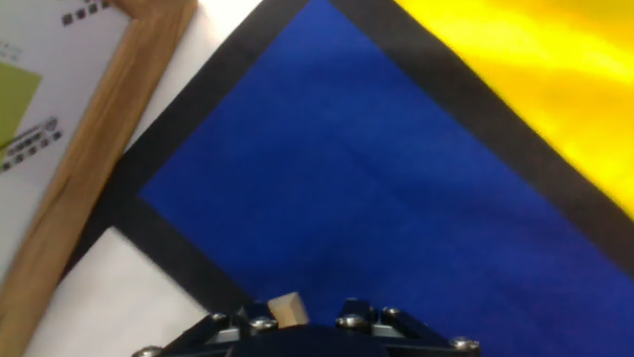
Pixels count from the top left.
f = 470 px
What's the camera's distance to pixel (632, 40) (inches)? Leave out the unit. 10.5
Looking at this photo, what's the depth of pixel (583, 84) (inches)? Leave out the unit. 10.7
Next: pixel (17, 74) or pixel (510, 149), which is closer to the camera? pixel (17, 74)
